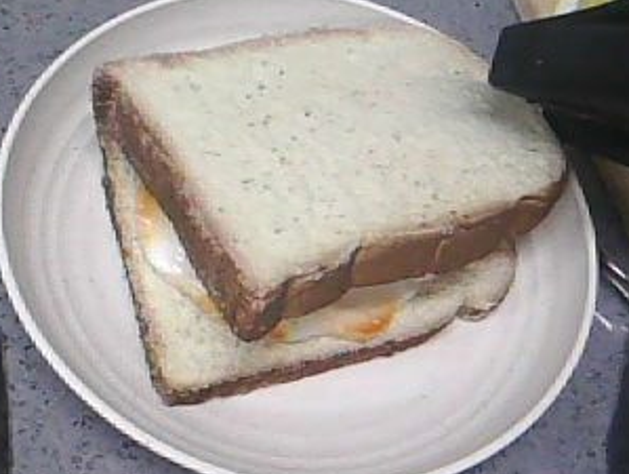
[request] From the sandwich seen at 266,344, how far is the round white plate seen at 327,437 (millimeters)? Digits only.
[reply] 34
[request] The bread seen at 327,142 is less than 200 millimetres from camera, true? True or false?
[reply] False
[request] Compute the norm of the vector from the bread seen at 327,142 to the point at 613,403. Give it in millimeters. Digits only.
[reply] 127
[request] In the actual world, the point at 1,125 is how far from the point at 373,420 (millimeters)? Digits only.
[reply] 164
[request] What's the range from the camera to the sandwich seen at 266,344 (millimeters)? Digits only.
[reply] 312
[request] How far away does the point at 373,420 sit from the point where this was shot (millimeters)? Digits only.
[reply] 322
